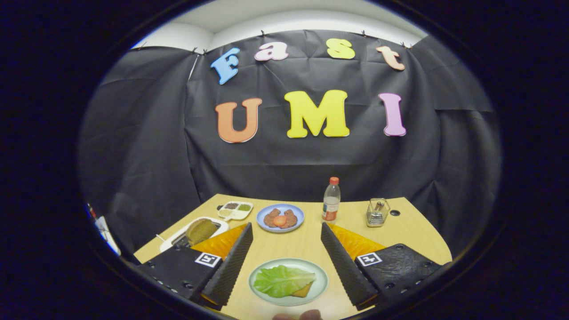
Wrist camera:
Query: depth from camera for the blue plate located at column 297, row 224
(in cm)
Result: That's 53.6 centimeters.
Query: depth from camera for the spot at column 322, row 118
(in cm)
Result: That's 75.4 centimeters.
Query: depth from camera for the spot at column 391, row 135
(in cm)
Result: That's 68.0 centimeters.
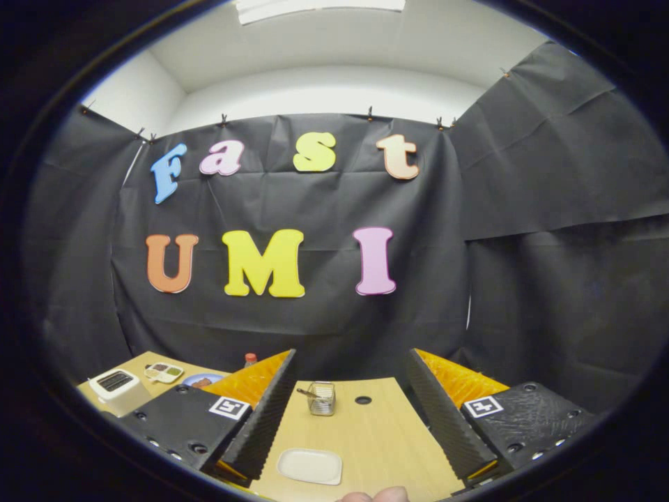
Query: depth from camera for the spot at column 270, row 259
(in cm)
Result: That's 90.3 centimeters.
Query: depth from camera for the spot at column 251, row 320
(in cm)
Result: That's 86.1 centimeters.
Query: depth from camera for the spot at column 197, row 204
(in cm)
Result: That's 91.7 centimeters.
